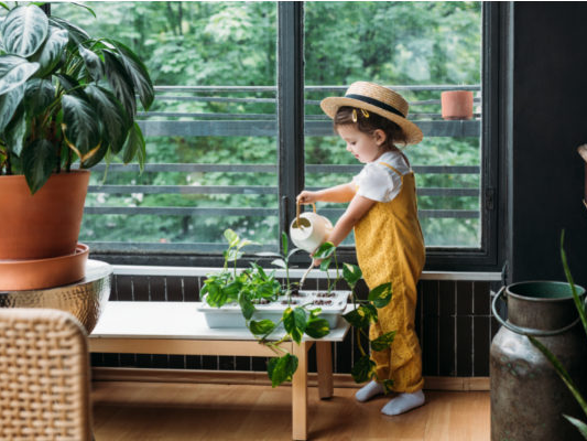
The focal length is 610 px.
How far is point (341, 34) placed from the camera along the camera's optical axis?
2474 mm

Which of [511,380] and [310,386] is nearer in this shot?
[511,380]

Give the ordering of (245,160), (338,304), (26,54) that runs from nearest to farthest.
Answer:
(26,54)
(338,304)
(245,160)

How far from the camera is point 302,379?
6.58ft

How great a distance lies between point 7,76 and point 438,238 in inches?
68.3

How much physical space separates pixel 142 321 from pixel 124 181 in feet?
2.33

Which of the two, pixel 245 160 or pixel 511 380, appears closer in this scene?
pixel 511 380

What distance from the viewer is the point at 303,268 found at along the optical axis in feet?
8.39

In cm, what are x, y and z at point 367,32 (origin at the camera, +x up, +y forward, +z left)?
(75, 245, -30)

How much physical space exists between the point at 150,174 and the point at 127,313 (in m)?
0.63

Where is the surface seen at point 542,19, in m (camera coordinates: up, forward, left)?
(0.61, 1.87, -0.76)

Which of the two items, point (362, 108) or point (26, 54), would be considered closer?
point (26, 54)

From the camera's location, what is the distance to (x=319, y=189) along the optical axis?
255cm

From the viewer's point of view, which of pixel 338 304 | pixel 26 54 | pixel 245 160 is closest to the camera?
pixel 26 54

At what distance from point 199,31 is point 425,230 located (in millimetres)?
1238

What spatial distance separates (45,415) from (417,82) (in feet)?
6.76

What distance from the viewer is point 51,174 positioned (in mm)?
1598

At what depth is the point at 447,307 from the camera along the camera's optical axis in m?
2.45

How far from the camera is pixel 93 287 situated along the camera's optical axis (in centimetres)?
172

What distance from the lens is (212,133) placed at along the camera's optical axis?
2.60m

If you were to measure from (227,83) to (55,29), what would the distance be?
3.45ft

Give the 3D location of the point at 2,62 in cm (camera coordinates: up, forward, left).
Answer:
(36, 139, 66)

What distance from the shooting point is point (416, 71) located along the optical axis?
8.05ft
